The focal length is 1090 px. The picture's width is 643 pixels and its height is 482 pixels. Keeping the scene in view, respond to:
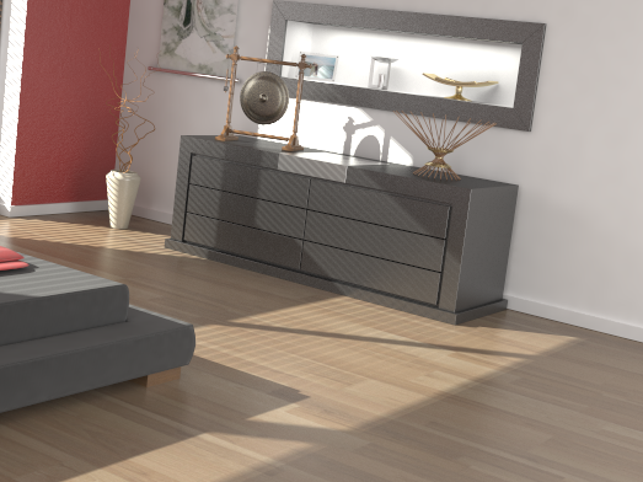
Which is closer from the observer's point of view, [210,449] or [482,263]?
[210,449]

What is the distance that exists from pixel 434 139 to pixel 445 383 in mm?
1834

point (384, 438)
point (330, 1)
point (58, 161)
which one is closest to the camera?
point (384, 438)

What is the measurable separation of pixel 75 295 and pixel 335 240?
2.03 m

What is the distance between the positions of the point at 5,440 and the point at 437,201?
8.19 ft

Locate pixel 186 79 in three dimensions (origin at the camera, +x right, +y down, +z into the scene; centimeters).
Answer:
(-80, -95, 637)

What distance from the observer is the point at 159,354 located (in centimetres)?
348

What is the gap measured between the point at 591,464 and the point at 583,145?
2098 millimetres

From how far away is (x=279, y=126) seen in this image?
19.7ft

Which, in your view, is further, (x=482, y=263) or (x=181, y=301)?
(x=482, y=263)

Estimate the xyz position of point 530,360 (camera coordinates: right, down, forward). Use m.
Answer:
(0.83, 0.48, 4.41)

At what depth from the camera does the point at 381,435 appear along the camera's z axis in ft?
10.9

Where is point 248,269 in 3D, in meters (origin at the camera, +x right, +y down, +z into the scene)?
(-0.36, 0.14, 5.47)

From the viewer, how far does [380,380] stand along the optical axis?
12.8 ft

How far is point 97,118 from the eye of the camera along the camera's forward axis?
21.5ft

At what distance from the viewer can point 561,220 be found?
5144mm

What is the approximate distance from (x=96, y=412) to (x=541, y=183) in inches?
107

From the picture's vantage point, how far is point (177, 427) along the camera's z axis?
319 centimetres

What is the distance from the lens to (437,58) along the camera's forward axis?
5716mm

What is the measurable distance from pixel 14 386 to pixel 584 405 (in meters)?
2.00

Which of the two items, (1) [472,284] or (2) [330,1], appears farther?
(2) [330,1]

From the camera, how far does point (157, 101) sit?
6.51 metres

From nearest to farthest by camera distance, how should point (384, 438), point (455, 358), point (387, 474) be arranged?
point (387, 474)
point (384, 438)
point (455, 358)
